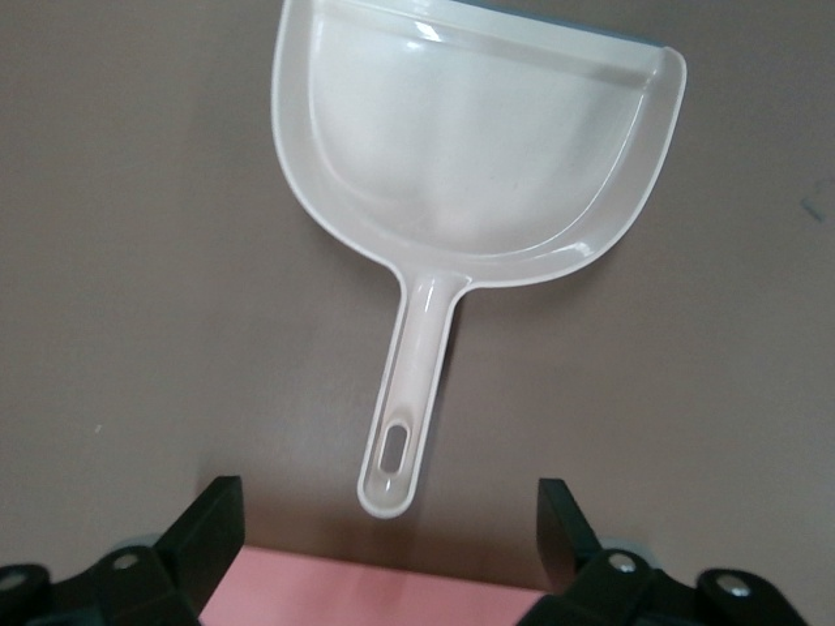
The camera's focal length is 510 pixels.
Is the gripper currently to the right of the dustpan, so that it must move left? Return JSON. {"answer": false}
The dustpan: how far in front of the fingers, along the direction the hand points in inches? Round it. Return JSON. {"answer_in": 7}
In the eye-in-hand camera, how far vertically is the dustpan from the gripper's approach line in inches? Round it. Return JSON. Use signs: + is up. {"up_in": 6}
